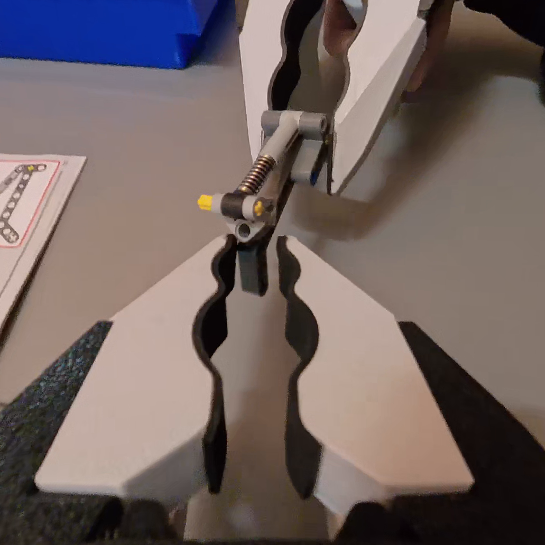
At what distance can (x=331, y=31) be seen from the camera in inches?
8.80

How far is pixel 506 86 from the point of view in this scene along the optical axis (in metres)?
0.25

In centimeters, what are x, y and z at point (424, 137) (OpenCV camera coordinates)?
(8.2, -7.3, 23.8)

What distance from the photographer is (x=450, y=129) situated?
9.43 inches

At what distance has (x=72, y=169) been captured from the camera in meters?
0.24

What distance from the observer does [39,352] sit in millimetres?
183

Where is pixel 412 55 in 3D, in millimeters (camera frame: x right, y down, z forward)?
(49, -76, 154)

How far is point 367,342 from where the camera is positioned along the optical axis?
0.09 metres

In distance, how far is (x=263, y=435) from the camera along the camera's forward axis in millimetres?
160

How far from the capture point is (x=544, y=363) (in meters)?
0.17

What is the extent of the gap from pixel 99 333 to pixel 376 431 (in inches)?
2.37

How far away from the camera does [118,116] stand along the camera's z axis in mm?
263

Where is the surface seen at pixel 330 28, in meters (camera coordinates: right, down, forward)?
(0.029, -0.124, 0.223)
